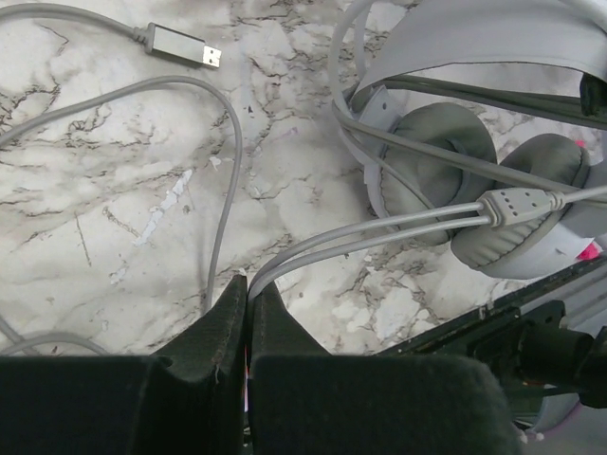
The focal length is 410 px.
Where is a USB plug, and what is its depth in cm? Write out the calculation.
Location: (170, 45)
Opposite edges: (144, 36), (219, 61)
Size in the image = √((219 - 144)² + (61 - 36)²) = 79 px
Real size ≈ 4.8 cm
Depth = focal length × real size / size in the image = 410 × 4.8 / 79 = 24.9 cm
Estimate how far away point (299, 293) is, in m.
0.315
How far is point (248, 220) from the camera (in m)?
0.291
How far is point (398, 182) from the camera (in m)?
0.270
